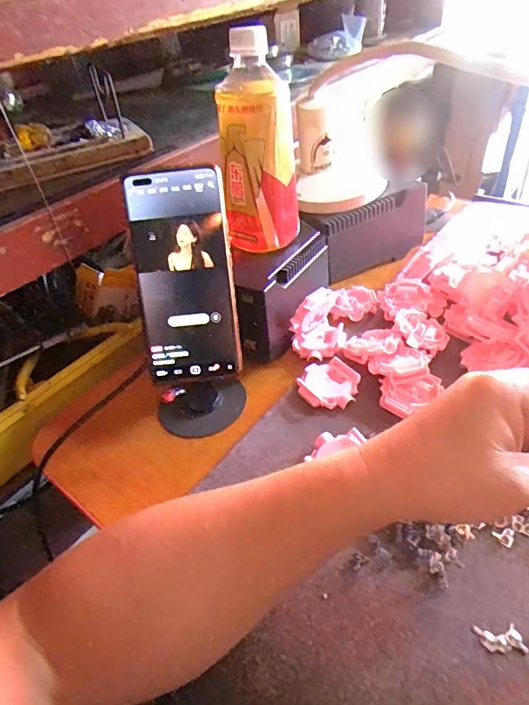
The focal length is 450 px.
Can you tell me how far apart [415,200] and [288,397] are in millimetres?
297

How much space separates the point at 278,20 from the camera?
70.4 centimetres

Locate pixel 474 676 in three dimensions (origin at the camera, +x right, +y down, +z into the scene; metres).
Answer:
(0.114, 0.176, 0.245)

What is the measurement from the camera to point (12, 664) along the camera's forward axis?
0.223 meters

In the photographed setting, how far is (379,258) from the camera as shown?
1.907 feet

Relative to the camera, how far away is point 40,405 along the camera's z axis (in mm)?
450

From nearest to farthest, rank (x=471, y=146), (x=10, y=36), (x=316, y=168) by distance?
1. (x=10, y=36)
2. (x=316, y=168)
3. (x=471, y=146)

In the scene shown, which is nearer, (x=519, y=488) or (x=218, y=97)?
(x=519, y=488)

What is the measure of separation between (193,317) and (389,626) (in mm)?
250

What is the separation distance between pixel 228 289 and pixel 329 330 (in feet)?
0.485

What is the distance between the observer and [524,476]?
0.217 meters

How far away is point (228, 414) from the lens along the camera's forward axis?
413mm

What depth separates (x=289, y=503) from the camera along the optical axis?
239mm

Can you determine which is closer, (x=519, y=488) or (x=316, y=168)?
(x=519, y=488)

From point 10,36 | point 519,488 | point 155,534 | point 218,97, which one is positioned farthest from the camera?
point 218,97

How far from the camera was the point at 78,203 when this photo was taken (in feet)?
1.308

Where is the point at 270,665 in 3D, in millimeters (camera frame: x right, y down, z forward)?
(4, 179, 259)

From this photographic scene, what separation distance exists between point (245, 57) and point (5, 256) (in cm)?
25.9

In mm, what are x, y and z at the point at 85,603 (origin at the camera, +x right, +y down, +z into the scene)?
(-94, 132, 238)

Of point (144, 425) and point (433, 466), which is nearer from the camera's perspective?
point (433, 466)

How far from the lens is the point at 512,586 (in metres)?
0.277

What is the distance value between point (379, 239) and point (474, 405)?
36.9 cm

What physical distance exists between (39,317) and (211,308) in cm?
28.4
